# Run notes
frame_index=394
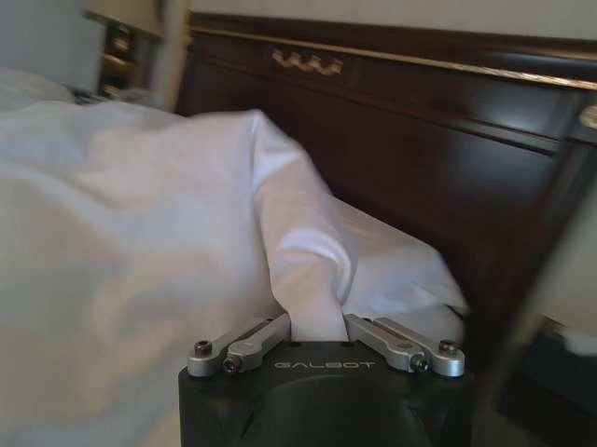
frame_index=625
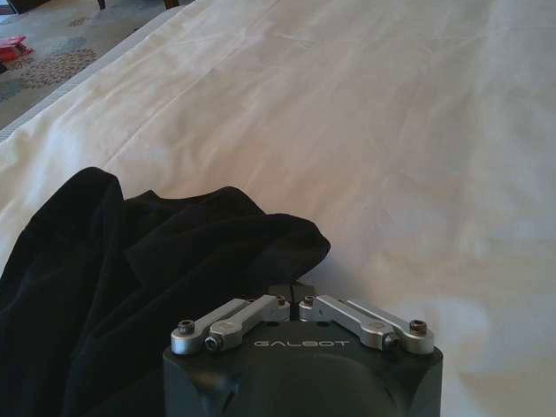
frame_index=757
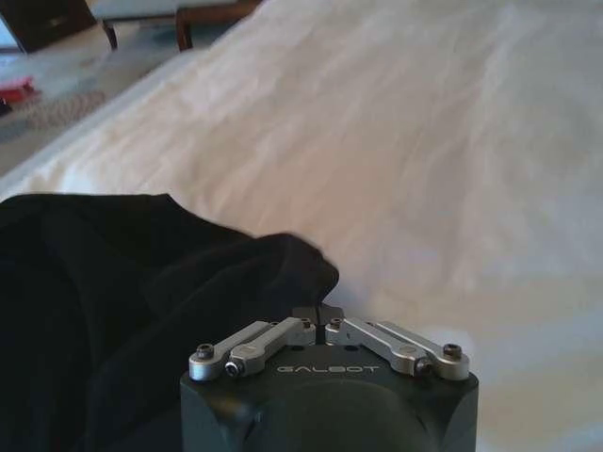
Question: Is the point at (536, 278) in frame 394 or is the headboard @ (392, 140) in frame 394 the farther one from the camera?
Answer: headboard @ (392, 140) in frame 394

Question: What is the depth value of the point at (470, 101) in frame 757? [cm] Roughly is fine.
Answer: 52

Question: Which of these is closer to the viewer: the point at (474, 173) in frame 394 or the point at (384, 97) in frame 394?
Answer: point at (474, 173) in frame 394

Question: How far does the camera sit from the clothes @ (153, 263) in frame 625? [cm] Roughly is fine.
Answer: 24

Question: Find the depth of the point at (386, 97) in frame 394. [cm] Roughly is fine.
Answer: 96

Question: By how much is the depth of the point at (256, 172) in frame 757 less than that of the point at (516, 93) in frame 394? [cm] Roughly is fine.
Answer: 28

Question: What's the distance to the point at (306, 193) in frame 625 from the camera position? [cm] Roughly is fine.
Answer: 35

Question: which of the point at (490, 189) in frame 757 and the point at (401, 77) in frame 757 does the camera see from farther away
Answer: point at (401, 77) in frame 757

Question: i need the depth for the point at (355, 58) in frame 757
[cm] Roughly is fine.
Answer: 70

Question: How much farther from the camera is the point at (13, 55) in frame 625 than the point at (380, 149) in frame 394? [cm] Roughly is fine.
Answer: 177

